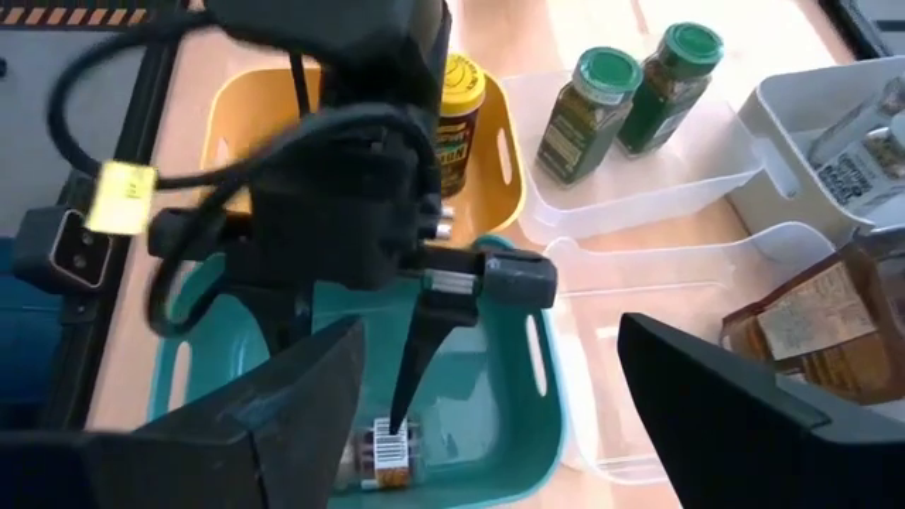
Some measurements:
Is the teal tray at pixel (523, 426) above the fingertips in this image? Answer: No
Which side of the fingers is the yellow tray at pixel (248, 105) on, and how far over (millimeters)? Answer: 162 mm to the left
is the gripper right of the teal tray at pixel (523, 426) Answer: No
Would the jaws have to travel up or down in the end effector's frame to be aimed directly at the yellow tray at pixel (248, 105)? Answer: Up
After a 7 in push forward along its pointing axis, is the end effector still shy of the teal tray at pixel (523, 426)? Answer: No
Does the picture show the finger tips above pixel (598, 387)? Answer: Yes
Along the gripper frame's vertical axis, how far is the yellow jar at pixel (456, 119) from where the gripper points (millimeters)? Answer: 33 mm up
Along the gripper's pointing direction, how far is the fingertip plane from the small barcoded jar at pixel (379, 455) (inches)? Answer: About 4.8 in
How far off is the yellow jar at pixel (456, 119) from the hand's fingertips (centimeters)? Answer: About 22.1 cm
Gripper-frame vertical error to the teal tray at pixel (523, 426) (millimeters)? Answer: 150 mm down
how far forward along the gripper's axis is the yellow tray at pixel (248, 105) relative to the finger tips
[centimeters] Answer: About 26.1 cm
